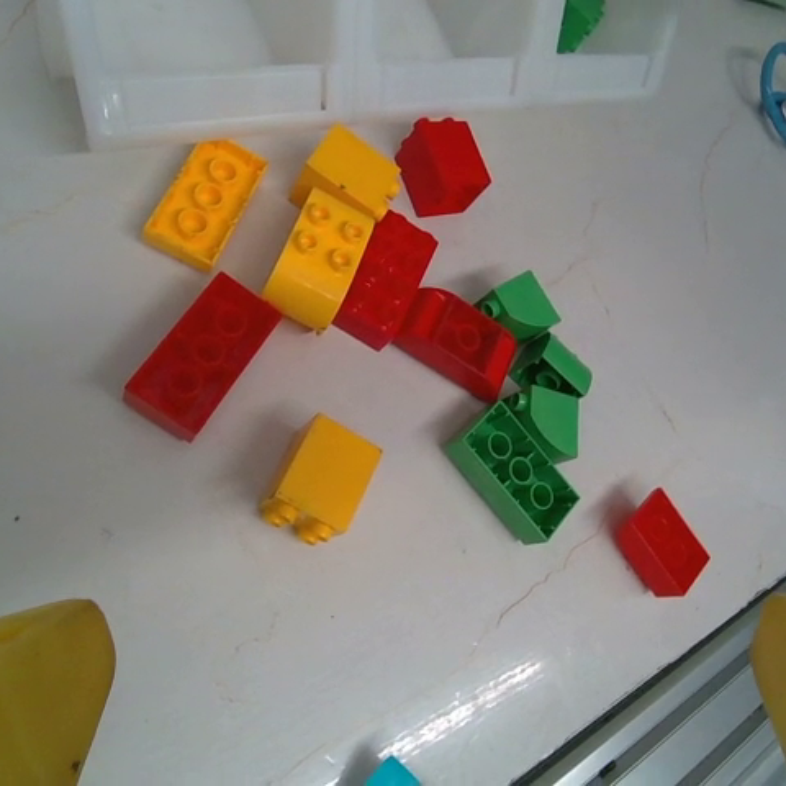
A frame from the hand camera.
**Question:** If the yellow brick at pixel (344, 167) drifted to the right in the image and the yellow lego at pixel (192, 225) didn't move, would the two get closer horizontally?
**Answer:** no

**Question:** If some code reports x(the yellow lego at pixel (192, 225)) < x(the yellow brick at pixel (344, 167)) for this photo, which way across the image, right or left, does its x-axis run?
**Answer:** right

**Question:** If the camera swivels sideways, in which direction, right or left, is the red lego at pixel (177, 388) lost before it is ever centred?
**Answer:** right

